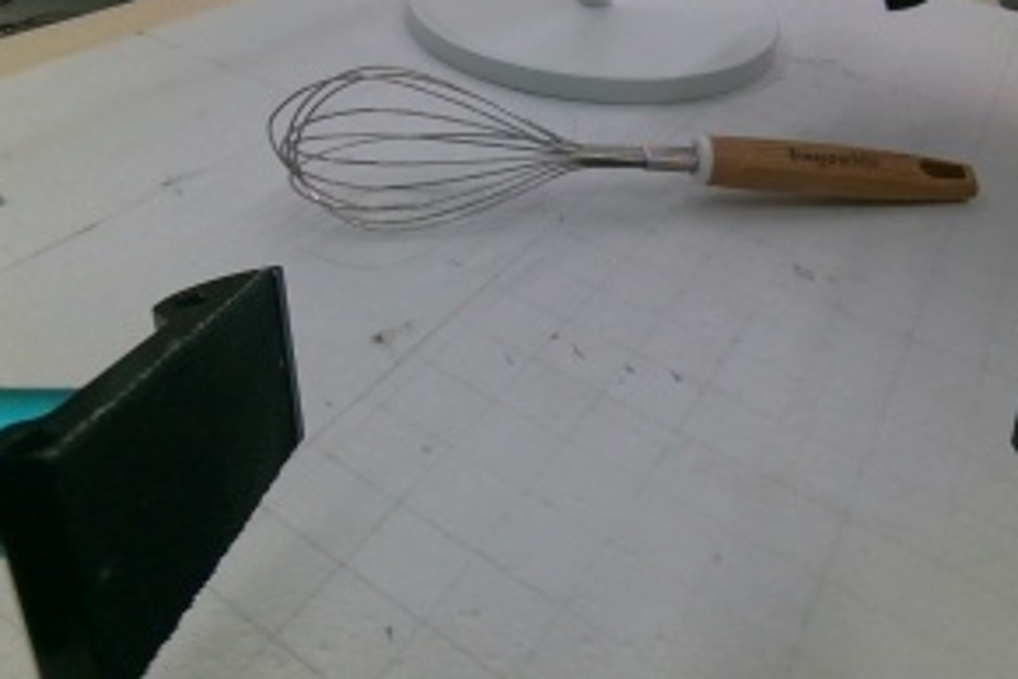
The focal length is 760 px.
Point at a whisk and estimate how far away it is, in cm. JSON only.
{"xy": [404, 152], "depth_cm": 31.2}
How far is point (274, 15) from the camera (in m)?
0.410
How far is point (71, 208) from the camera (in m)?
0.263
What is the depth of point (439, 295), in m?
0.245
